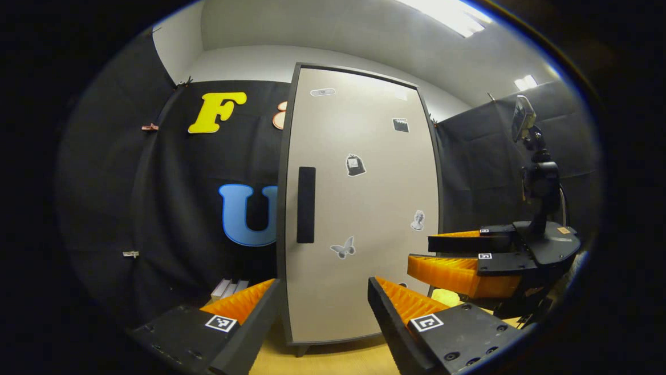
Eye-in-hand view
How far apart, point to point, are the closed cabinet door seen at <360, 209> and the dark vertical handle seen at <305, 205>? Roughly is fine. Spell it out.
One hundred six millimetres.
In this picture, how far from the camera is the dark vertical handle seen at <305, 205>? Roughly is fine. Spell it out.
Three hundred twenty-seven millimetres.
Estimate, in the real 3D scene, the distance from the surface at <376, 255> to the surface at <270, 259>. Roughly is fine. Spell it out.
Five hundred thirty-seven millimetres.
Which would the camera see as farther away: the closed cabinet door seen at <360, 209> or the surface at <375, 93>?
The surface at <375, 93>.
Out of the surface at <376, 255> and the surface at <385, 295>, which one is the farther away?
The surface at <376, 255>.
